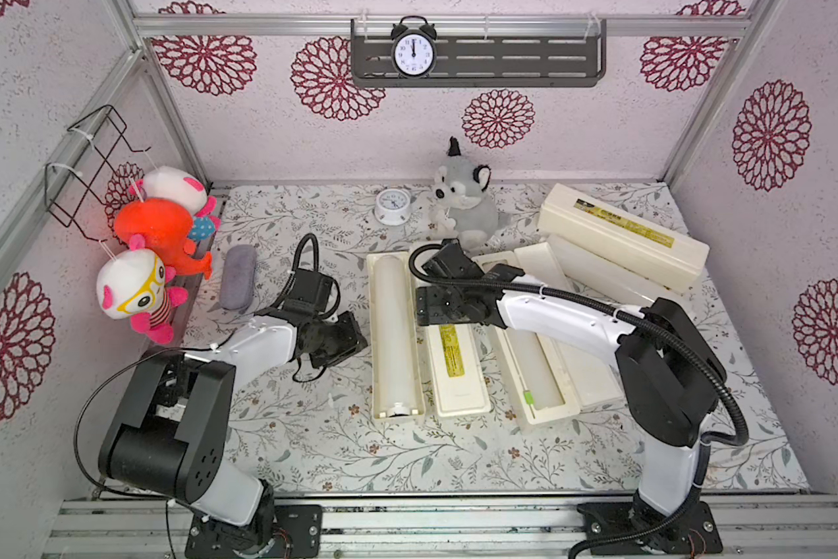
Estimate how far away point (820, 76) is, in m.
0.822
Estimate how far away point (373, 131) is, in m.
1.166
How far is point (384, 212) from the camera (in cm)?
113.8
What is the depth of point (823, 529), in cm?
77.5
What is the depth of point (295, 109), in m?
1.115
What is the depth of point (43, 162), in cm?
74.0
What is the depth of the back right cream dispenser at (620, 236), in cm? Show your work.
Actual span ≈ 10.5 cm
Edges: (611, 259), (630, 213)
Span in the image = sqrt((630 - 611)^2 + (259 - 213)^2) = 50 px
Focal length ≈ 490 px
Distance = focal length * actual span / span in the image = 490 * 10.5 / 50 = 102.9 cm
